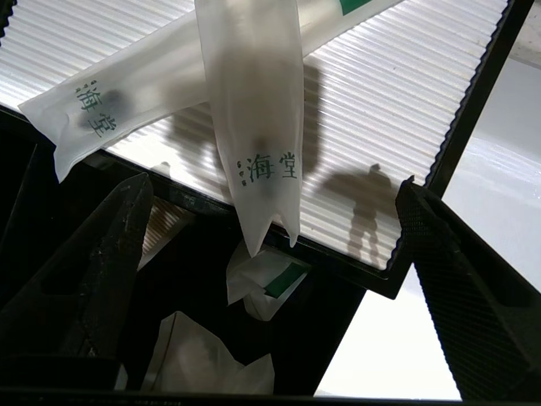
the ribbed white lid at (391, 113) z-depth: 161 mm
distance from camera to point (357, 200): 163 mm
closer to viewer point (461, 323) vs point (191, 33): Point (461, 323)
